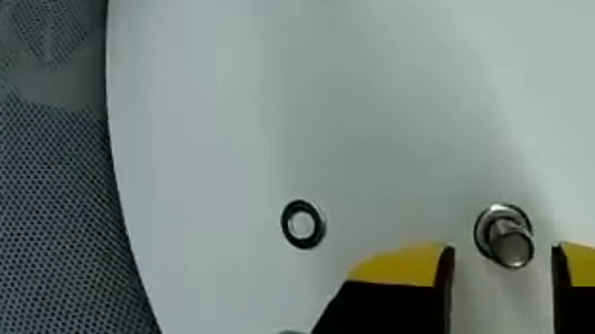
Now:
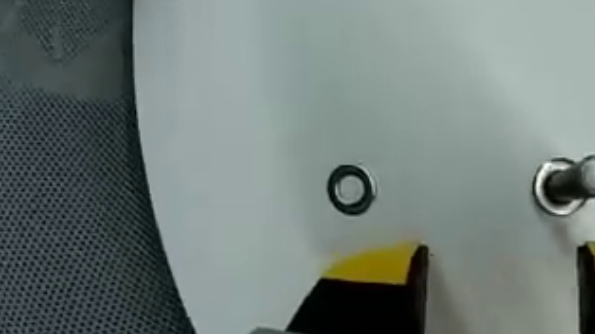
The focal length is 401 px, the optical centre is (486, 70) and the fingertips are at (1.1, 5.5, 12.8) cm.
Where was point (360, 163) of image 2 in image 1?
[309, 199]
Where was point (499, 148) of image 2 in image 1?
[462, 172]
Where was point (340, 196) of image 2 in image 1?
[293, 231]
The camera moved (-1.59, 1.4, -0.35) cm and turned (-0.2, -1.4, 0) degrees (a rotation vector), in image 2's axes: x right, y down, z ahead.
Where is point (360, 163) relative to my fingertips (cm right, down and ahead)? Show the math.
Match in image 1: (309, 199)
Lens distortion: too large to triangulate
Depth ≈ 14.4 cm
Right of the camera ≈ -4.8 cm
Down from the camera ≈ 3.5 cm
Offset = (right, down, depth) - fingertips = (-4.8, 3.5, 14.4) - (1.1, 5.5, 12.8) = (-5.9, -2.0, 1.6) cm
Between the fingers? no
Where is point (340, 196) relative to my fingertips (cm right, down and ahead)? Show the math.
Match in image 1: (293, 231)
Lens distortion: too large to triangulate
Depth ≈ 14.0 cm
Right of the camera ≈ -5.6 cm
Down from the camera ≈ 4.8 cm
Offset = (right, down, depth) - fingertips = (-5.6, 4.8, 14.0) - (1.1, 5.5, 12.8) = (-6.7, -0.7, 1.2) cm
Between the fingers? no
